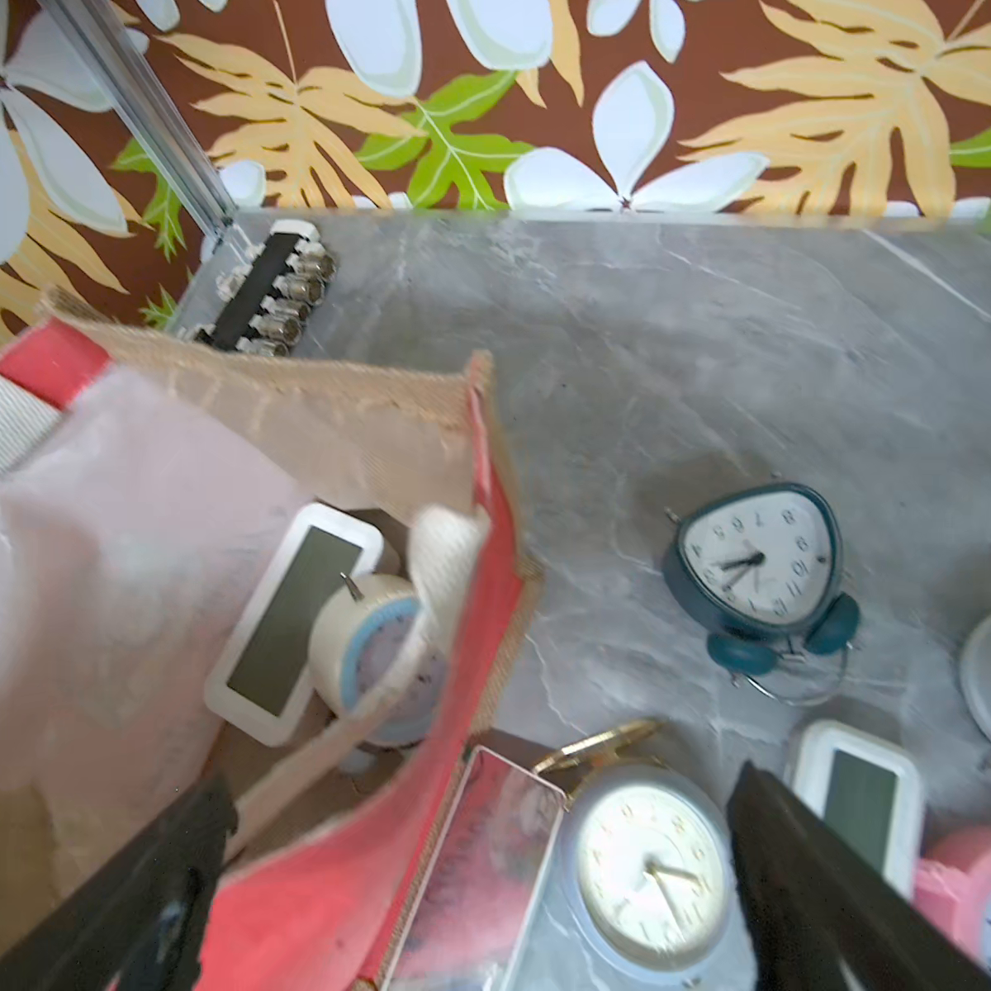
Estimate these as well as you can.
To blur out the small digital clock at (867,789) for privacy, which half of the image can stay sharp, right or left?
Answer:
left
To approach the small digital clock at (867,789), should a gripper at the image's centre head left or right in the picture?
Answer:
right
